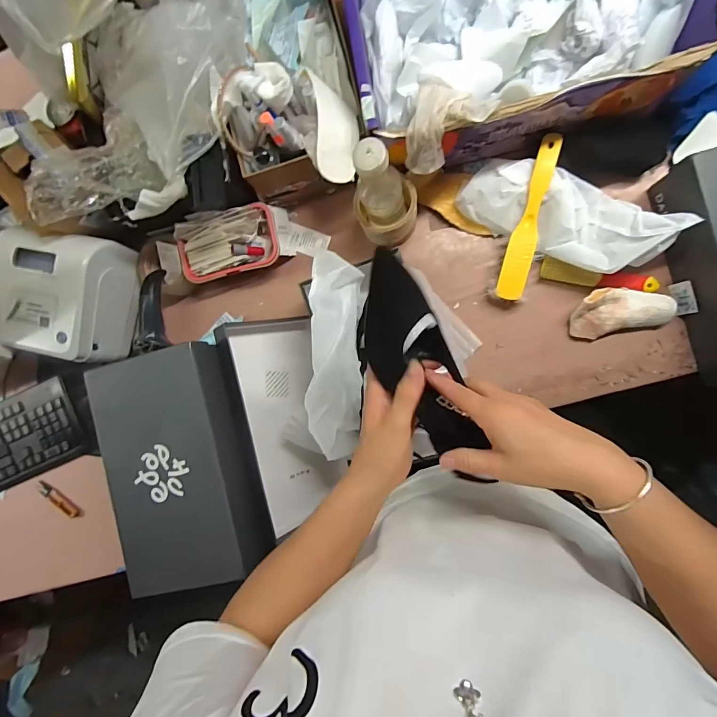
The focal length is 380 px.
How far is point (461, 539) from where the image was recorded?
1.061ft

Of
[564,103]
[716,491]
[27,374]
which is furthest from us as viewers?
[716,491]

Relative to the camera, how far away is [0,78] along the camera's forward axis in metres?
0.741

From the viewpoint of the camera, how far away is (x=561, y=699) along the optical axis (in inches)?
7.44

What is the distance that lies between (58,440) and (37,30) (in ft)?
1.980

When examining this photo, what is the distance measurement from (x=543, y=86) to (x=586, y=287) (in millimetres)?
284

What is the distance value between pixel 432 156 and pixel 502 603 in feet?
1.570

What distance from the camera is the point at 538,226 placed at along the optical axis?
537mm

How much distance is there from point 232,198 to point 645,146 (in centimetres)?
58.7

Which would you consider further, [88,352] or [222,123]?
[88,352]

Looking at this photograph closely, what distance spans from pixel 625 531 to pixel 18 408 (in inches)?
35.96

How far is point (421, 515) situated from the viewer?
376 millimetres

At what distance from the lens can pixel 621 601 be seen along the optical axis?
0.785 feet

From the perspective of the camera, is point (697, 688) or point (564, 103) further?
point (564, 103)

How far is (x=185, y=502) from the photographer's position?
475 millimetres

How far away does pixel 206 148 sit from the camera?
0.510 m

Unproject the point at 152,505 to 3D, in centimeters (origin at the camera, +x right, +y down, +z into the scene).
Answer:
(-25.8, 18.3, 47.4)

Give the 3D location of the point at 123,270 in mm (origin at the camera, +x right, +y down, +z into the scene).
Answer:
(-384, -144, 616)

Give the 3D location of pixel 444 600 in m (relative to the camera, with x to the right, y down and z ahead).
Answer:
(0.057, 0.159, 0.251)

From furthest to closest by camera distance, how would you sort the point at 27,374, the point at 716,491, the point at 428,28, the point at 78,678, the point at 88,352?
the point at 78,678 → the point at 716,491 → the point at 27,374 → the point at 88,352 → the point at 428,28

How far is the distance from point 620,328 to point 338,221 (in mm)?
453

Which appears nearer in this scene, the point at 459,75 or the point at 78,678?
the point at 459,75

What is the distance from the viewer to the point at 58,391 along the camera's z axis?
2.238 ft
